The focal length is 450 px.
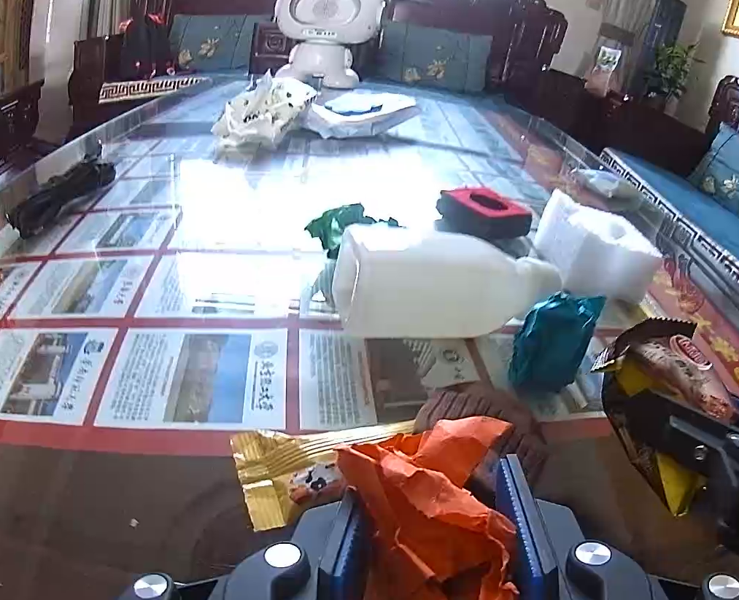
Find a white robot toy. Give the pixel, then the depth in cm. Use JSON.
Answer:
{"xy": [326, 27], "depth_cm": 95.0}

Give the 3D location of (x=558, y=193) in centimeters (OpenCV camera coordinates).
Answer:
(16.3, -9.9, 36.5)

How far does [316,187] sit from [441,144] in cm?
30.4

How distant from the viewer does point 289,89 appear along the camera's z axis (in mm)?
585

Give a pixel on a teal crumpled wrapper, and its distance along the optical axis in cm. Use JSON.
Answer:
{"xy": [552, 340], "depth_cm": 21.7}

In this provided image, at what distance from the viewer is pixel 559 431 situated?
21.3 cm

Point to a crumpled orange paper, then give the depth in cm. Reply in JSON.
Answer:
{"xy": [435, 530], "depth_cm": 8.5}

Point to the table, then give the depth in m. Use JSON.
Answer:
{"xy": [71, 530], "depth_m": 0.137}

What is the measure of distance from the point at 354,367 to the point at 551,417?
110 millimetres

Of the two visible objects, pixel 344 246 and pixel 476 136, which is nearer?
pixel 344 246

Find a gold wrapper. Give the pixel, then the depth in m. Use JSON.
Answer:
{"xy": [282, 472], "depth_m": 0.143}

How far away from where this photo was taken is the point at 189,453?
0.587 feet

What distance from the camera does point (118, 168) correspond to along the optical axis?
45.8 cm

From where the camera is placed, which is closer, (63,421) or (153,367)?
(63,421)

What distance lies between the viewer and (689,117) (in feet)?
5.453

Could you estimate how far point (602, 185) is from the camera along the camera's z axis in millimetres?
600

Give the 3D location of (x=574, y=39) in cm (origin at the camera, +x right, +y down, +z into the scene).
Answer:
(101.9, -145.4, 194.5)

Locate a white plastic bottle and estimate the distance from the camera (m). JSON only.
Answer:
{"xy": [435, 293], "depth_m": 0.237}

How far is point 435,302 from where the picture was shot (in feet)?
0.787

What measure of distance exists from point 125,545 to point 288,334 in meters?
0.145

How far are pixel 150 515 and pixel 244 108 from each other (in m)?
0.517

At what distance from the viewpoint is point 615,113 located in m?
1.444

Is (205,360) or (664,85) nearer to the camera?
(205,360)
